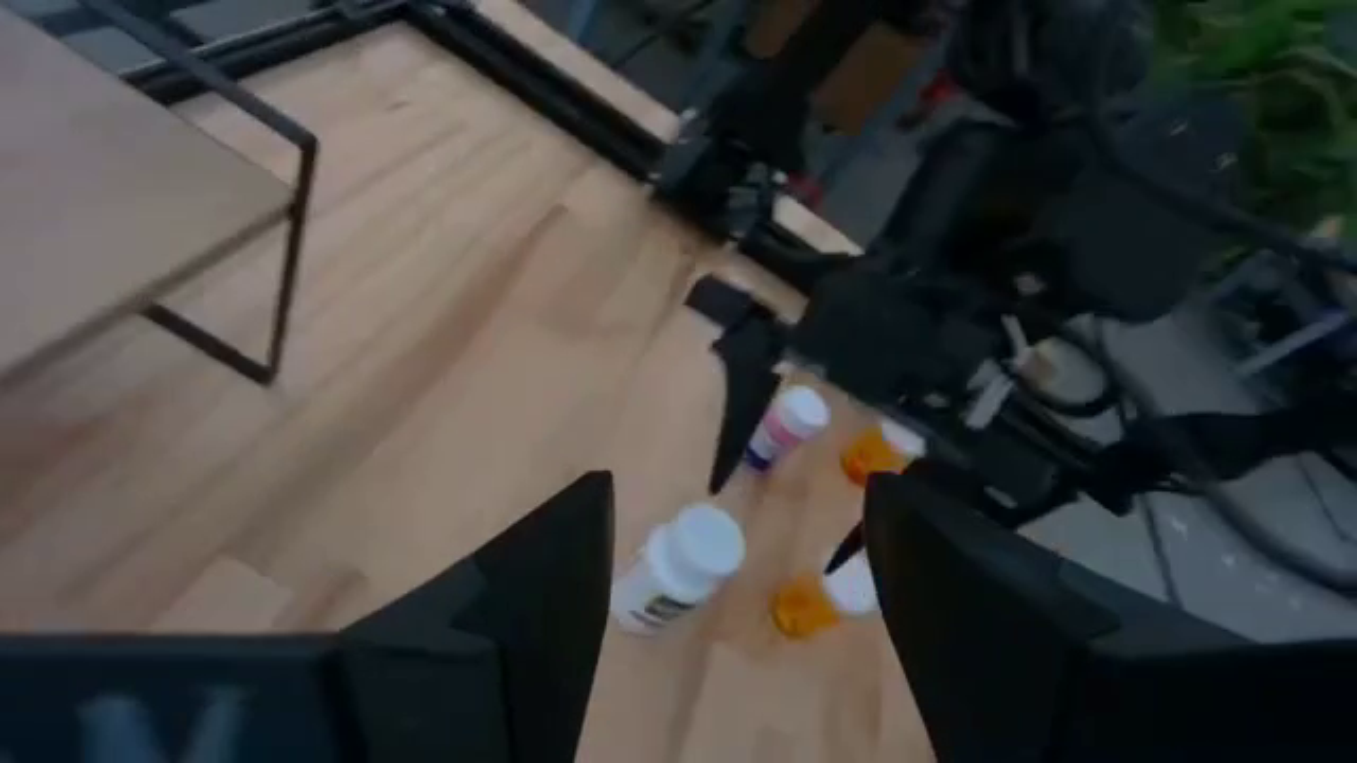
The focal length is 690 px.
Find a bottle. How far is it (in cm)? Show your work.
Position in the image: (694, 543)
Endpoints: (648, 543), (704, 600)
Size in pixels = sqrt((704 - 648)**2 + (600 - 543)**2) = 80 px
Real size ~ 4.5 cm
Distance from the camera = focal length * real size / size in pixels = 690 * 4.5 / 80 = 38.8 cm
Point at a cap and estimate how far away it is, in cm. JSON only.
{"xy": [851, 586], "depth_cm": 45.7}
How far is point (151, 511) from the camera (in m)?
0.34
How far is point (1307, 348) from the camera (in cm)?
444.8
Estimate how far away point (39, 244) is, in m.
0.24
